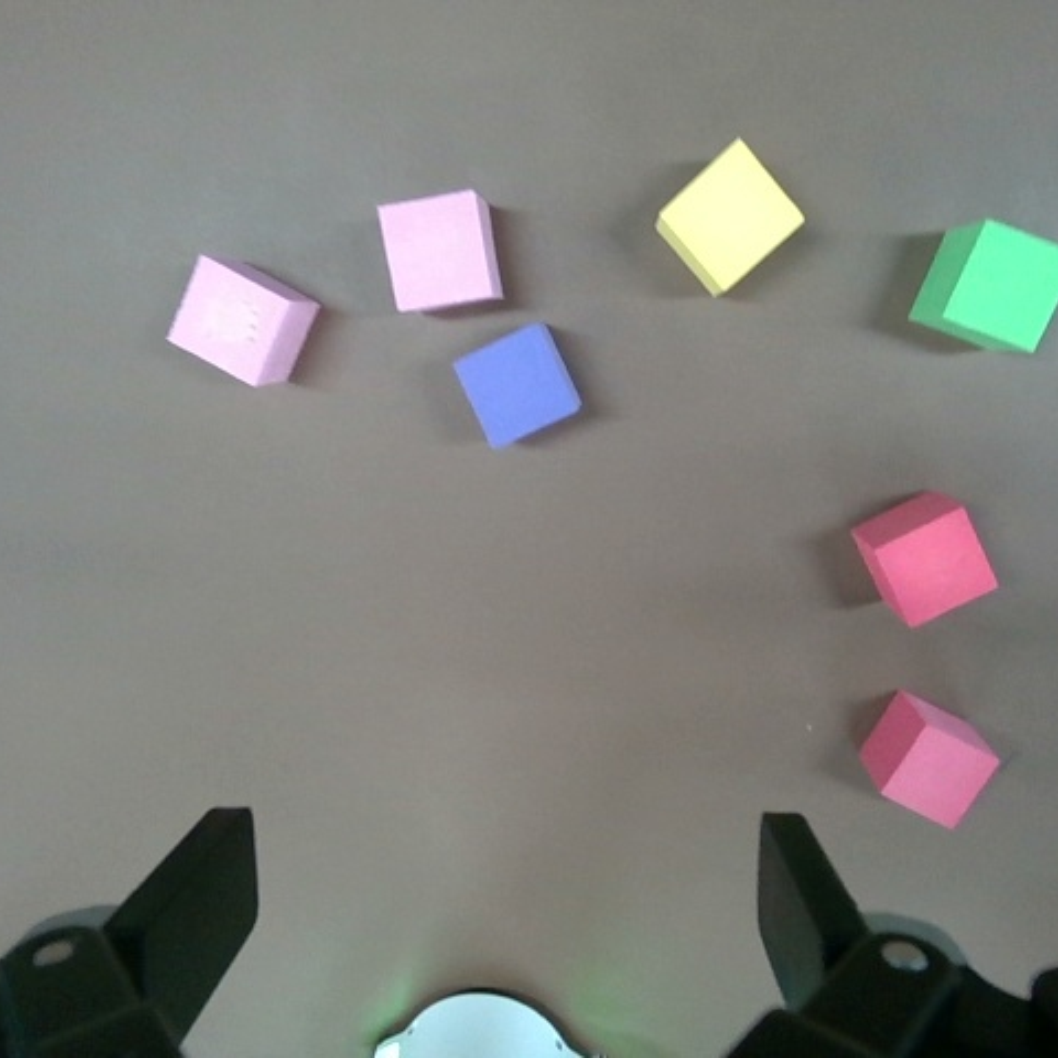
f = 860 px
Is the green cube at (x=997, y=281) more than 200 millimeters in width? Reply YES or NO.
NO.
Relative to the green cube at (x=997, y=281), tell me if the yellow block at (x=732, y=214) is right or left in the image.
Left.
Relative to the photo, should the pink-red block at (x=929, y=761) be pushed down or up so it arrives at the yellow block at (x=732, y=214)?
Up.
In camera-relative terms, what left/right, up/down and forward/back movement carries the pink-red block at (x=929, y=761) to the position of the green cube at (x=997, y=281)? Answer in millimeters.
8 millimeters to the right / 305 millimeters up / 76 millimeters back.
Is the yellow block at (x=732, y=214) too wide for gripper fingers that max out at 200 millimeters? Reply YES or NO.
NO.
